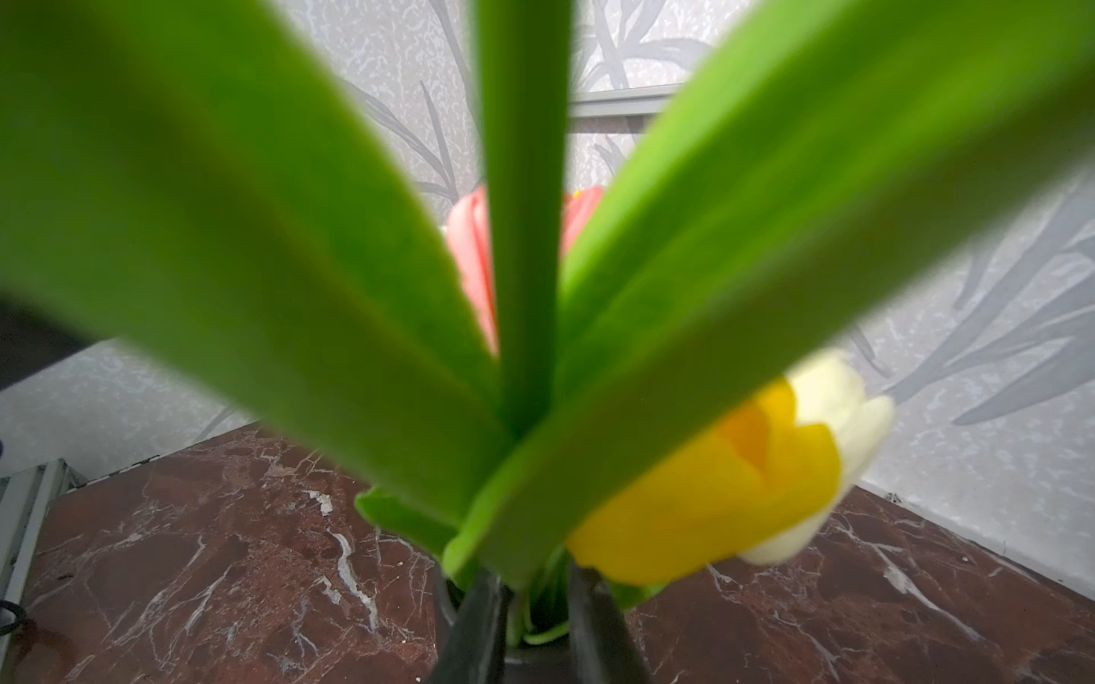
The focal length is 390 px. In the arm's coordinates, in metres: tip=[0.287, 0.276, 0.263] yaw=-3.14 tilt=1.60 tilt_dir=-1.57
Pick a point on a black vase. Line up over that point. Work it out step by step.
Black vase: pixel (534, 663)
Going straight down, the gripper lands at: (529, 565)
Gap right in the image ≈ 0.001 m
Gap up in the image ≈ 0.003 m
Image right, in the arm's axes = (cos(yaw), sin(yaw)) = (cos(-3.14), sin(-3.14)) = (-1.000, -0.002)
Image up, in the arm's axes = (-sin(yaw), cos(yaw)) = (0.002, -1.000)
Move = gap right × image right + gap up × image up = 0.001 × (-1.000, -0.002) + 0.003 × (0.002, -1.000) = (-0.001, -0.003) m
New position = tip + move = (0.287, 0.276) + (-0.001, -0.003) = (0.286, 0.273) m
Length of the move = √((-0.001)² + (-0.003)²) = 0.003 m
Already lined up (within 0.02 m)? 0.003 < 0.02, so yes
